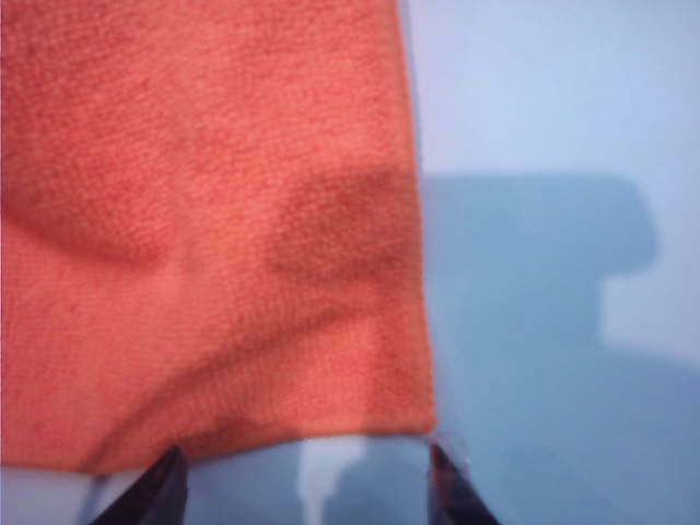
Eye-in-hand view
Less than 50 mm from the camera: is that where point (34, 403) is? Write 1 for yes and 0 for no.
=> 0
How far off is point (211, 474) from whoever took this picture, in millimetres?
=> 128
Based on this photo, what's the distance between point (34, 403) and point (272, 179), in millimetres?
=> 84
